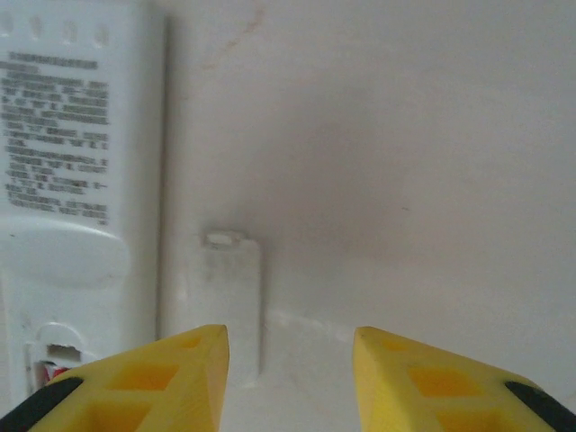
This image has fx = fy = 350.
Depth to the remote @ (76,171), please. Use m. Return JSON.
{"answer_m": 0.100}
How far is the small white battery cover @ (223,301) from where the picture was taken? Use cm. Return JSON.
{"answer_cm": 12.6}
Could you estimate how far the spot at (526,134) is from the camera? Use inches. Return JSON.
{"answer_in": 4.0}
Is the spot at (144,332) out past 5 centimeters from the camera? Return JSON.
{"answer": true}
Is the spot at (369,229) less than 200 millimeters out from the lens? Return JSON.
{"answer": true}
